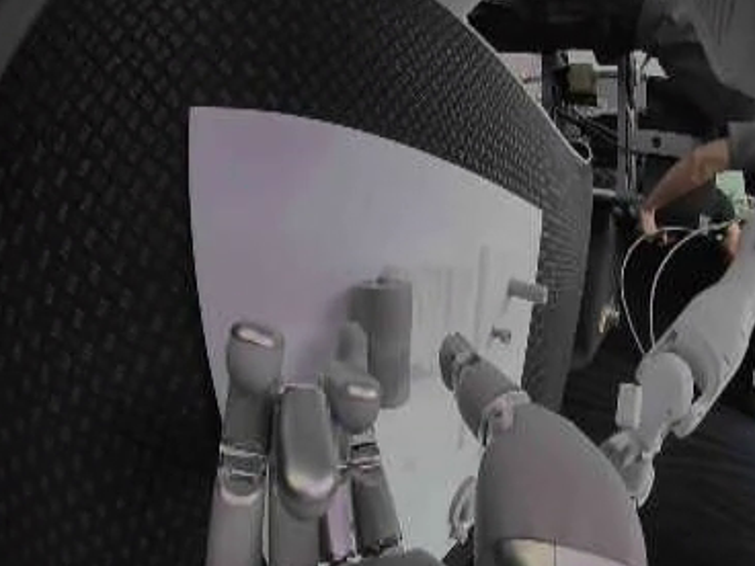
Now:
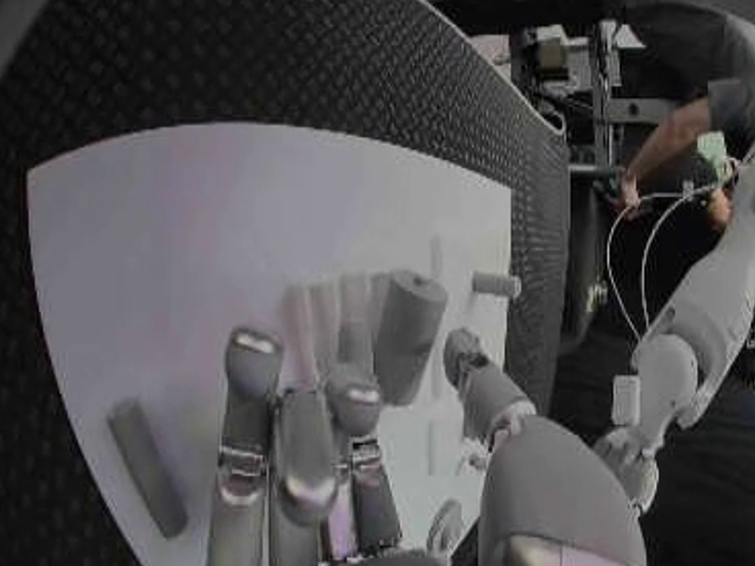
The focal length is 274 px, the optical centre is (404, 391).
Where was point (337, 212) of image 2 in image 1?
[408, 213]
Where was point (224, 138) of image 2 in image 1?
[333, 137]
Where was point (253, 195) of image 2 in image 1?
[351, 188]
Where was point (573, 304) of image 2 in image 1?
[586, 323]
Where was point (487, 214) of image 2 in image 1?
[515, 231]
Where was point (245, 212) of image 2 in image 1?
[344, 199]
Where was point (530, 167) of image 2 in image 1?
[555, 189]
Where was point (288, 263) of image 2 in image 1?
[371, 246]
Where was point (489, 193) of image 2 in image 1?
[518, 211]
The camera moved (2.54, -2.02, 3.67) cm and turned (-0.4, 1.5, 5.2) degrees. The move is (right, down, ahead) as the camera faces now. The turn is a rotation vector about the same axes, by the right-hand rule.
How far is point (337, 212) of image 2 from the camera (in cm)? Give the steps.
Same point in image 1: (408, 213)
Lens distortion: too large to triangulate
Estimated depth ≈ 13.3 cm
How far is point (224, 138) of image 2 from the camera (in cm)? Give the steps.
Same point in image 1: (333, 137)
Lens distortion: too large to triangulate
Estimated depth ≈ 8.3 cm
